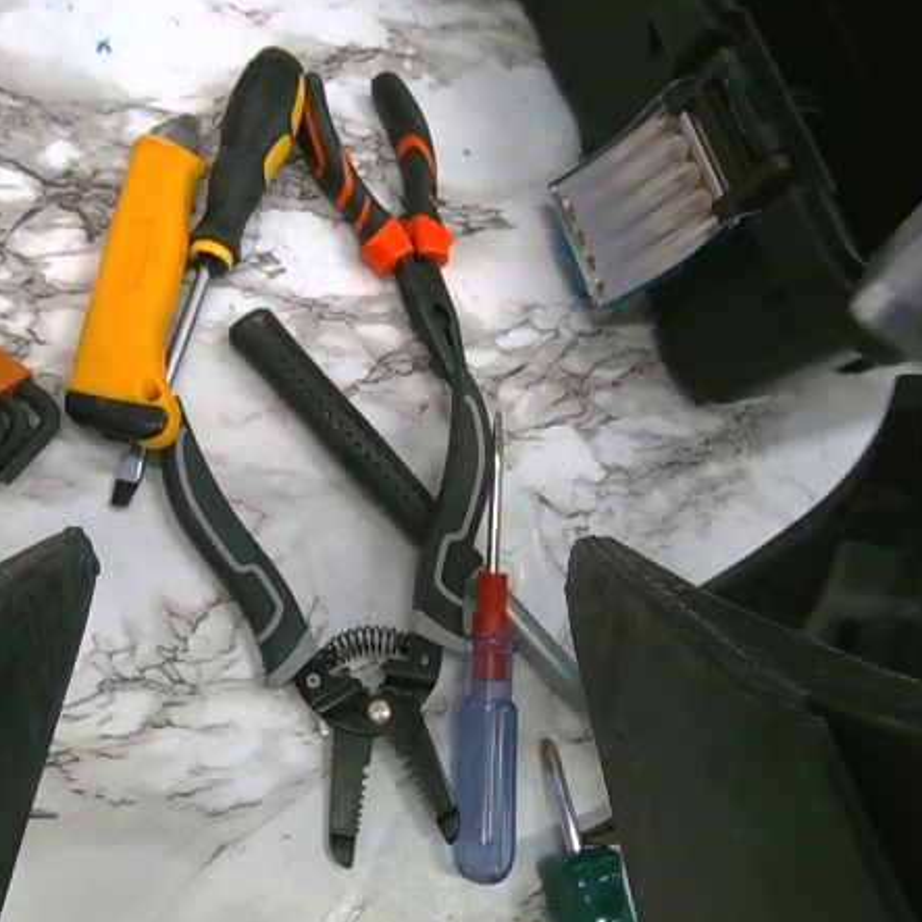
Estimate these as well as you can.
* **left or right the pliers at (323, 138):** left
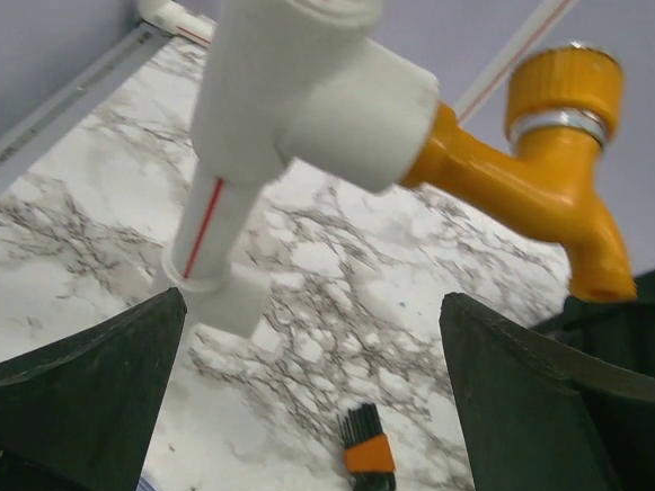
* **left or right the orange tap at (556, 153):** right
